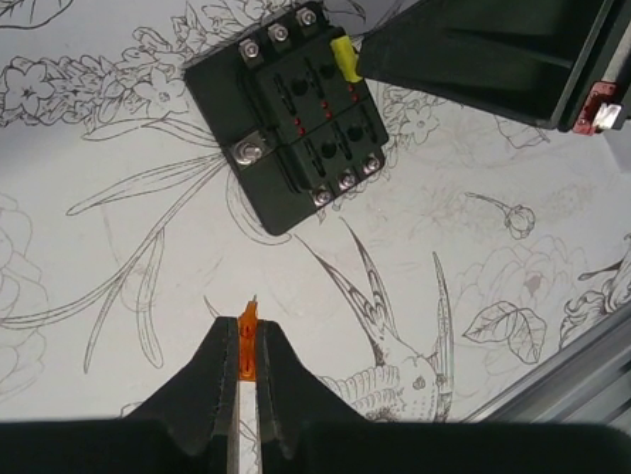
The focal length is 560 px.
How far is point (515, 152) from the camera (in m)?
0.309
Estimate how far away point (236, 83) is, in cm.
24.1
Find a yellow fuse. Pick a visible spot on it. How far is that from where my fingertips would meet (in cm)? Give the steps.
Where the fingertips would meet: pixel (232, 330), depth: about 15.0 cm
Yellow fuse: pixel (342, 47), depth: about 23.3 cm
Ahead = object depth - fingertip depth = 23.3 - 15.0 = 8.3 cm
Right of the fingertips: about 4.3 cm
Down from the fingertips: about -10.9 cm
Distance = sqrt(ahead^2 + right^2 + down^2) = sqrt(8.3^2 + 4.3^2 + (-10.9)^2) = 14.4 cm
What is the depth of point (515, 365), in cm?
34.6
